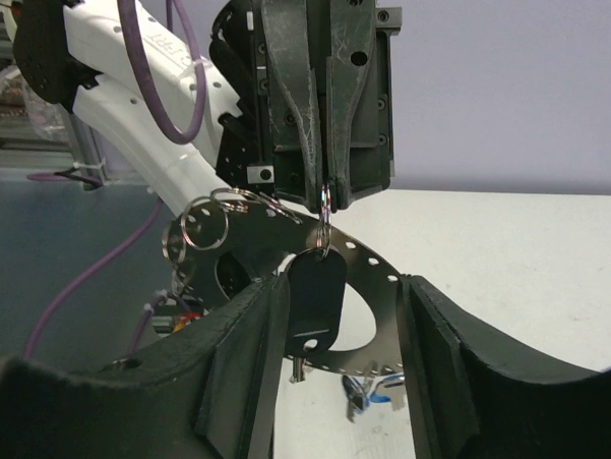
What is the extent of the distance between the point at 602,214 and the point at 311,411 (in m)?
0.66

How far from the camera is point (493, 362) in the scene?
2.75 inches

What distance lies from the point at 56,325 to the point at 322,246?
1.655ft

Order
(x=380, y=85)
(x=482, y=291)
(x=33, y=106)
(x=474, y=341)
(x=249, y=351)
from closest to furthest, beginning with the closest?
1. (x=474, y=341)
2. (x=249, y=351)
3. (x=380, y=85)
4. (x=482, y=291)
5. (x=33, y=106)

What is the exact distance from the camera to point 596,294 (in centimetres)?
62.3

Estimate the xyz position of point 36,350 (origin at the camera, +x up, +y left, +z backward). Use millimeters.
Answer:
(-136, 301, -525)

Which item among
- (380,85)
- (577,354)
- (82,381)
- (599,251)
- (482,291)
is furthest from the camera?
(599,251)

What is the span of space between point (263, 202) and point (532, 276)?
1.969 ft

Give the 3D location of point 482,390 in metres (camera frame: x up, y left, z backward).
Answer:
(-0.024, -0.027, -0.064)

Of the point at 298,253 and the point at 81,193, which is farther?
the point at 81,193

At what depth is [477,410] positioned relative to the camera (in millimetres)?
67

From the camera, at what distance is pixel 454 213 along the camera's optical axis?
0.75 m

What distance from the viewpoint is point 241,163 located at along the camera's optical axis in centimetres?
35.5

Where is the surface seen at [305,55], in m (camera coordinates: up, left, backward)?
(0.078, 0.000, -0.199)

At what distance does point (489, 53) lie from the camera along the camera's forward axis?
633mm

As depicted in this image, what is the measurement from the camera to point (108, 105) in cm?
44.1

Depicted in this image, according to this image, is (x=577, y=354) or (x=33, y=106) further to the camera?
(x=33, y=106)

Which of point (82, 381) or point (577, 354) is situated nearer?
point (82, 381)

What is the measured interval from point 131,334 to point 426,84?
539 millimetres

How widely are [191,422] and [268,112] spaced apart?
191 mm

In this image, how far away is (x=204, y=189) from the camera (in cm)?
45.6

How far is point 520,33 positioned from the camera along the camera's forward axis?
2.009ft

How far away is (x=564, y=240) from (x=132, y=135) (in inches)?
26.39
